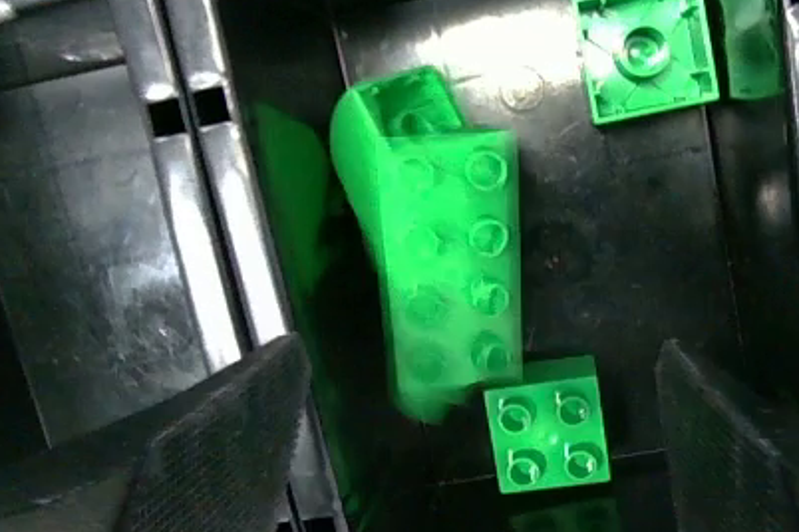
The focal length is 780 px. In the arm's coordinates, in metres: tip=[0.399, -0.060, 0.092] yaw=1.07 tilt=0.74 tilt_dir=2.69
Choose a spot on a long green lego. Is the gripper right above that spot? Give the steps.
Long green lego: at (436, 247)
Where the gripper would land: (496, 306)
Gap right in the picture ≈ -0.014 m
Gap up in the picture ≈ 0.015 m
Picture right, in the arm's axes = (cos(yaw), sin(yaw)) = (cos(1.07), sin(1.07)) = (0.480, 0.877)
Picture up, in the arm's axes = (-sin(yaw), cos(yaw)) = (-0.877, 0.480)
Move = gap right × picture right + gap up × picture up = -0.014 × (0.480, 0.877) + 0.015 × (-0.877, 0.480) = (-0.020, -0.005) m
Target = tip + move = (0.399, -0.060) + (-0.020, -0.005) = (0.379, -0.065) m
Distance to move = √((-0.020)² + (-0.005)²) = 0.021 m
Lined up (within 0.02 m)? 0.021 ≥ 0.02, so no
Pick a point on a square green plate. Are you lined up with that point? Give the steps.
Square green plate: at (642, 48)
Where the gripper would land: (496, 306)
Gap right in the picture ≈ 0.036 m
Gap up in the picture ≈ 0.064 m
Picture right, in the arm's axes = (cos(yaw), sin(yaw)) = (cos(1.07), sin(1.07)) = (0.480, 0.877)
Picture up, in the arm's axes = (-sin(yaw), cos(yaw)) = (-0.877, 0.480)
Move = gap right × picture right + gap up × picture up = 0.036 × (0.480, 0.877) + 0.064 × (-0.877, 0.480) = (-0.039, 0.062) m
Target = tip + move = (0.399, -0.060) + (-0.039, 0.062) = (0.360, 0.002) m
Distance to move = √((-0.039)² + 0.062²) = 0.073 m
Lined up (within 0.02 m)? 0.073 ≥ 0.02, so no
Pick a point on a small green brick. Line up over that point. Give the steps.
Small green brick: at (547, 437)
Where the gripper would land: (496, 306)
Gap right in the picture ≈ 0.014 m
Gap up in the picture ≈ -0.039 m
Picture right, in the arm's axes = (cos(yaw), sin(yaw)) = (cos(1.07), sin(1.07)) = (0.480, 0.877)
Picture up, in the arm's axes = (-sin(yaw), cos(yaw)) = (-0.877, 0.480)
Move = gap right × picture right + gap up × picture up = 0.014 × (0.480, 0.877) + (-0.039) × (-0.877, 0.480) = (0.041, -0.006) m
Target = tip + move = (0.399, -0.060) + (0.041, -0.006) = (0.440, -0.066) m
Distance to move = √(0.041² + (-0.006)²) = 0.041 m
Lined up already (within 0.02 m)? 0.041 ≥ 0.02, so no
